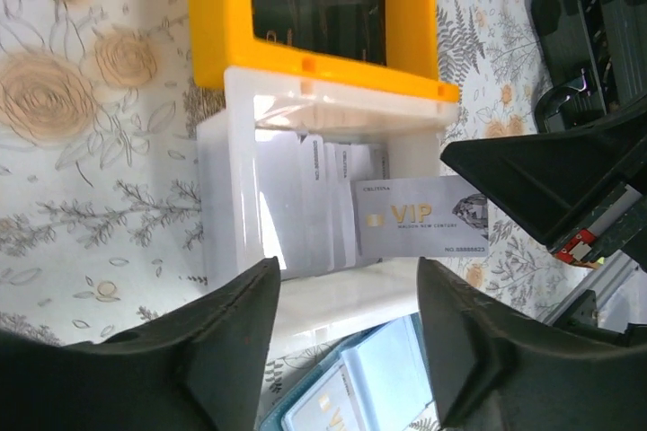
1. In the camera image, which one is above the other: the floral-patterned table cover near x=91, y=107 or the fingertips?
the floral-patterned table cover near x=91, y=107
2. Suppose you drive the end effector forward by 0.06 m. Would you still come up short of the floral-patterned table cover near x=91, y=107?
yes
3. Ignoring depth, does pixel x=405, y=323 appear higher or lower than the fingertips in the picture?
lower
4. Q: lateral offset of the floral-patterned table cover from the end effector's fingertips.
left by 0.126 m
